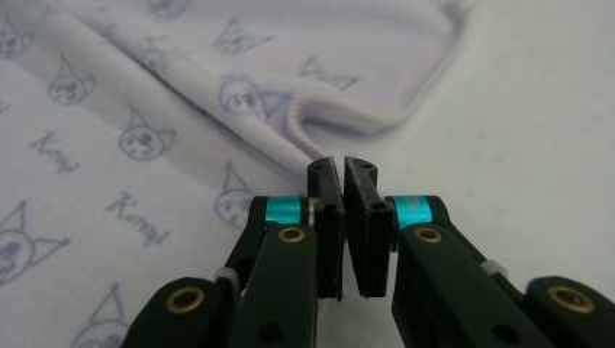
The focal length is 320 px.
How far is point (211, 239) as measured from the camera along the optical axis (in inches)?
4.56

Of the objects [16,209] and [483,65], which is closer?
[16,209]

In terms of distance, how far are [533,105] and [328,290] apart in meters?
0.162

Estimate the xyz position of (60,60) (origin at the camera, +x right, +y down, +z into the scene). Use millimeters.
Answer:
(-138, -63, 174)

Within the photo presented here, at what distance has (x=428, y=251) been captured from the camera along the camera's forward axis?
6.4 centimetres

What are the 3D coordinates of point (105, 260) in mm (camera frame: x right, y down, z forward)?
(-70, 30, 109)

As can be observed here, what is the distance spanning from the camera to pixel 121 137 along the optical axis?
149 mm

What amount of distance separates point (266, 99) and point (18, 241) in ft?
0.368

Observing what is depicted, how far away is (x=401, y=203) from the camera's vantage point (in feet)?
0.273

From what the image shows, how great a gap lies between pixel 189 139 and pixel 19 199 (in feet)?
0.229

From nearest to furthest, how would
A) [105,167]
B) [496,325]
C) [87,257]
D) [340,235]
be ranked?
[496,325] → [340,235] → [87,257] → [105,167]

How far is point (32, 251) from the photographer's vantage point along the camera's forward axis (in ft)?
0.362

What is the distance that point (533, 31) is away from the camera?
19.5 centimetres

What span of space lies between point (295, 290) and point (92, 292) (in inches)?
3.57

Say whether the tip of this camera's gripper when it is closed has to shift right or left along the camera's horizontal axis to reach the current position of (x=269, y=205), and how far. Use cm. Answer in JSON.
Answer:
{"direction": "left", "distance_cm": 1.9}

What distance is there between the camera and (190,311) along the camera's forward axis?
52 mm

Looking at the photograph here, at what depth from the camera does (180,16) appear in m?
0.194

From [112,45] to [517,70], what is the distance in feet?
0.757

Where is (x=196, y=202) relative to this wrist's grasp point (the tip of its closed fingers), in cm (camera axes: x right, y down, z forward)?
(-5.4, 0.5, 1.6)

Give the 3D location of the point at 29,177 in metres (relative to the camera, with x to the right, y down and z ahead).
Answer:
(-0.118, 0.002, 0.134)

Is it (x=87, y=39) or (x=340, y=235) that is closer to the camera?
(x=340, y=235)

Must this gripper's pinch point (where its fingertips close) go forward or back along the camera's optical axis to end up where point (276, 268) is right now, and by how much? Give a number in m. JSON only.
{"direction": "back", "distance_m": 0.053}

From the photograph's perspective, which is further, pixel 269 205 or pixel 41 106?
pixel 41 106

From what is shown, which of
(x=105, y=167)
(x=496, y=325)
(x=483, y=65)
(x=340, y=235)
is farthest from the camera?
(x=483, y=65)

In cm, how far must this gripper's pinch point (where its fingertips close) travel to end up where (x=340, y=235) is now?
3.3

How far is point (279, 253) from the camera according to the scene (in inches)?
2.53

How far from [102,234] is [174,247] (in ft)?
0.095
